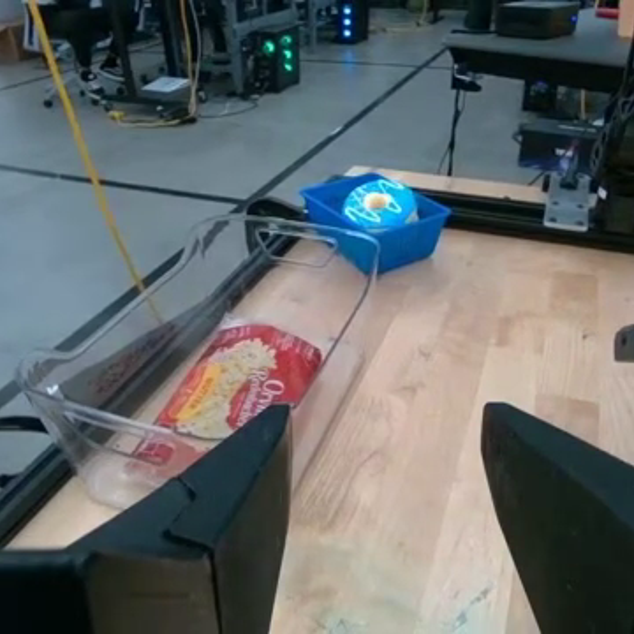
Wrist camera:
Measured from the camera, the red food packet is 45.5 cm away.
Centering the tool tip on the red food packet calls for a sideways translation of 7.3 cm left.
